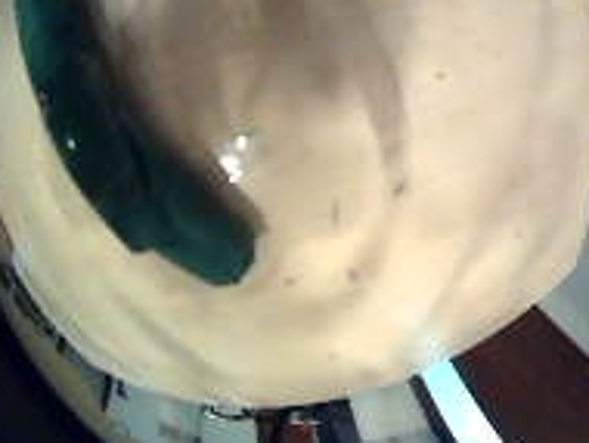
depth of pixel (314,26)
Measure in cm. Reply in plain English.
Pixel (314,26) sits about 6.6cm away.
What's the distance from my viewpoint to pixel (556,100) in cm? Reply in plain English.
It's roughly 6.7cm from the lens.
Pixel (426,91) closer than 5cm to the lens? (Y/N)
N.
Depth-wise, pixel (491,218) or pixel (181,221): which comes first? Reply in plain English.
Closer: pixel (181,221)
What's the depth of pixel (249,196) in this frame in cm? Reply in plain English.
I'd estimate 11.3cm.
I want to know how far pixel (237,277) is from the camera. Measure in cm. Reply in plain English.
Around 11.8cm.
